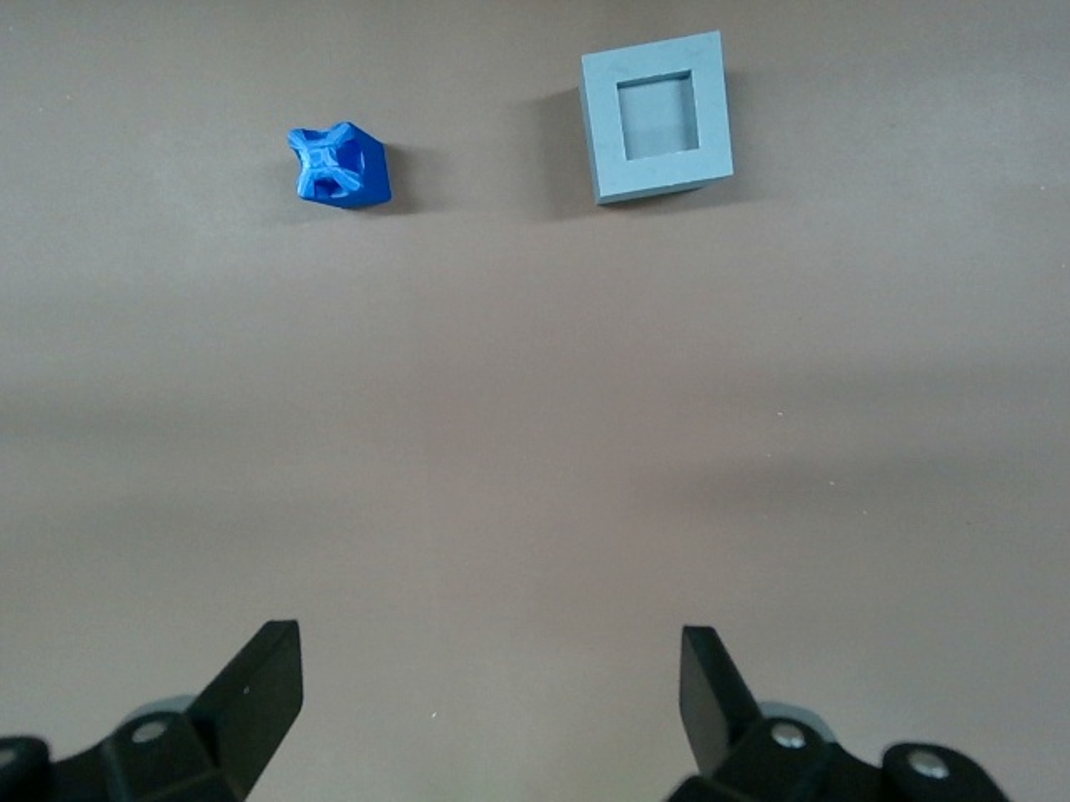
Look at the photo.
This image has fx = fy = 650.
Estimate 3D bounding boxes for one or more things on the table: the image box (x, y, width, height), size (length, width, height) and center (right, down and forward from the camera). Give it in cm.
1. blue plastic object: [288, 122, 103, 87]; [5.0, 4.8, 8.6]; [-13.6, -16.7, 47.0] cm

